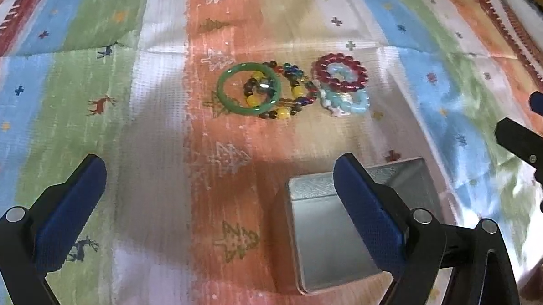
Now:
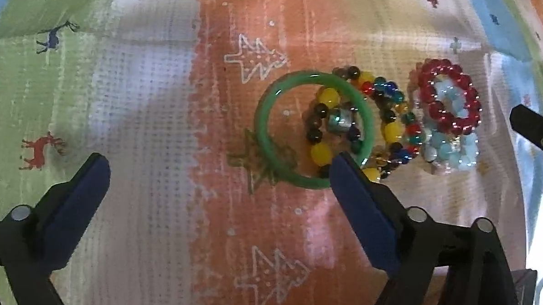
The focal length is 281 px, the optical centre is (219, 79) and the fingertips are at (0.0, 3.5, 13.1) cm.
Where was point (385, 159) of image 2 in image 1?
[290, 102]
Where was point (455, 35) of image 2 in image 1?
[351, 39]
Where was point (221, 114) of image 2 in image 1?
[199, 84]
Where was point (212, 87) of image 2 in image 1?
[195, 73]
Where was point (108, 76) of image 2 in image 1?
[141, 67]
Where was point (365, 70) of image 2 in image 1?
[281, 62]
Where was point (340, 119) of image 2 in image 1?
[263, 85]
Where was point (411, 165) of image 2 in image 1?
[312, 109]
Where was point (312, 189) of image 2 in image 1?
[249, 117]
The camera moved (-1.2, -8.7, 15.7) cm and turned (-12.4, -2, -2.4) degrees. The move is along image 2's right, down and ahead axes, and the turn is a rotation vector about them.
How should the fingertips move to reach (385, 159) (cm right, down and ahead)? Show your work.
In image 1: (290, 102)
Lens distortion: too large to triangulate
Estimated depth ~ 15.1 cm
Right of the camera ~ 10.5 cm
Down from the camera ~ 5.1 cm
Offset = (right, down, depth) - fingertips = (10.5, 5.1, 15.1) - (0.0, 3.5, 13.1) = (10.5, 1.6, 2.0) cm
Would closing now pinch that exact spot? no
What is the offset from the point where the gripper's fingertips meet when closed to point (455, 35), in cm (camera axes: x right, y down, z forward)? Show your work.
In image 1: (351, 39)
Lens distortion: too large to triangulate
Estimated depth ~ 19.7 cm
Right of the camera ~ 22.7 cm
Down from the camera ~ -4.3 cm
Offset = (right, down, depth) - fingertips = (22.7, -4.3, 19.7) - (0.0, 3.5, 13.1) = (22.7, -7.8, 6.6) cm
Would closing now pinch that exact spot? no
